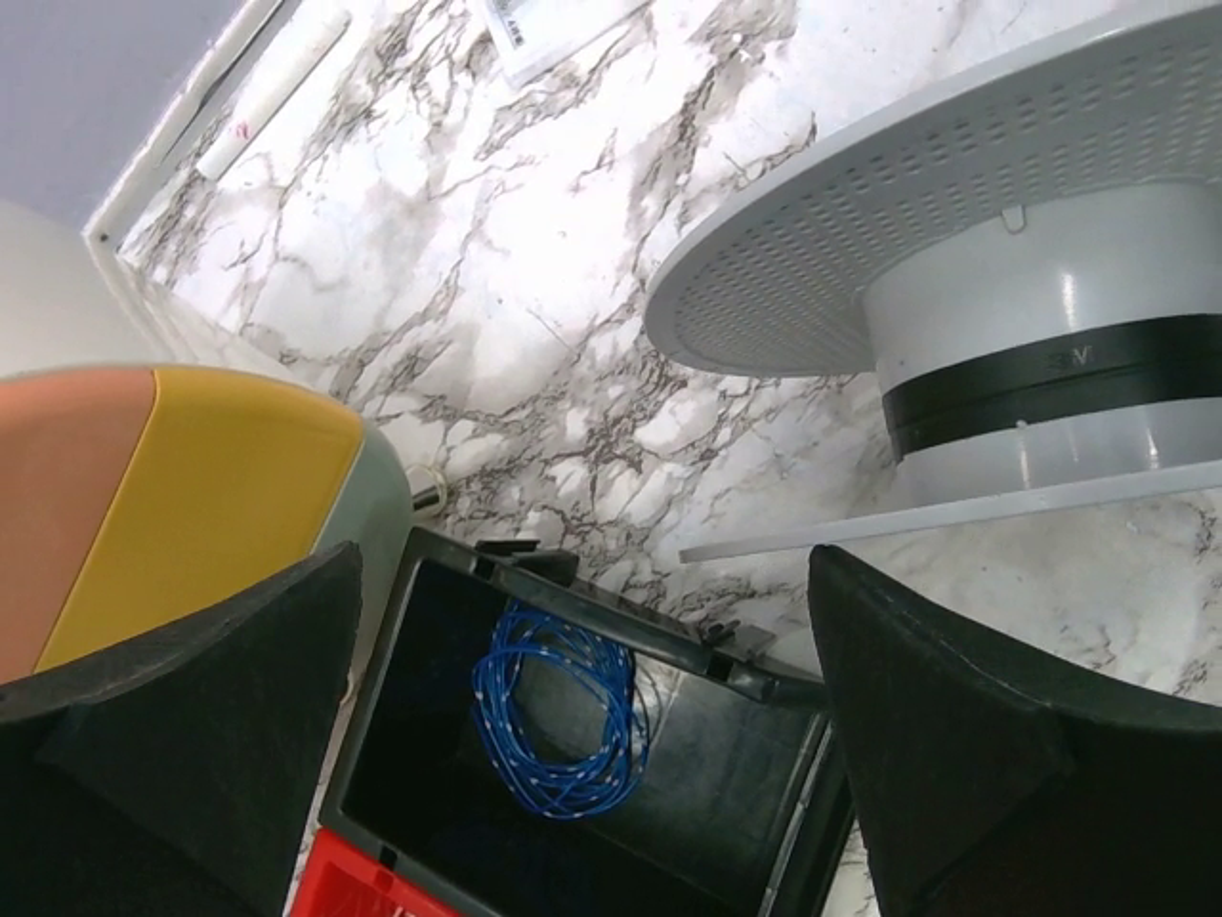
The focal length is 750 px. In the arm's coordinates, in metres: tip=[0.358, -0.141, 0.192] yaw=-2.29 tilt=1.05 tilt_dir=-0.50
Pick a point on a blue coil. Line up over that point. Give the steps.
Blue coil: pixel (562, 791)
Going straight down, the gripper lands at: (747, 568)
Error right in the image ≈ -0.077 m
Error up in the image ≈ -0.093 m
Image right, in the arm's axes = (cos(yaw), sin(yaw)) = (cos(-2.29), sin(-2.29)) = (-0.659, -0.752)
Image up, in the arm's axes = (-sin(yaw), cos(yaw)) = (0.752, -0.659)
Move = error right × image right + error up × image up = -0.077 × (-0.659, -0.752) + (-0.093) × (0.752, -0.659) = (-0.019, 0.119) m
Goal = tip + move = (0.358, -0.141) + (-0.019, 0.119) = (0.339, -0.022) m
Length of the move = √((-0.019)² + 0.119²) = 0.121 m
Lined up to begin with (within 0.02 m)? 0.121 ≥ 0.02, so no
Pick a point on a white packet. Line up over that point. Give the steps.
White packet: pixel (537, 33)
Going straight down, the gripper lands at: (747, 568)
Error right in the image ≈ -0.095 m
Error up in the image ≈ 0.261 m
Image right, in the arm's axes = (cos(yaw), sin(yaw)) = (cos(-2.29), sin(-2.29)) = (-0.659, -0.752)
Image up, in the arm's axes = (-sin(yaw), cos(yaw)) = (0.752, -0.659)
Move = error right × image right + error up × image up = -0.095 × (-0.659, -0.752) + 0.261 × (0.752, -0.659) = (0.259, -0.101) m
Goal = tip + move = (0.358, -0.141) + (0.259, -0.101) = (0.617, -0.242) m
Length of the move = √(0.259² + (-0.101)²) = 0.278 m
Lined up to begin with (within 0.02 m)? 0.278 ≥ 0.02, so no
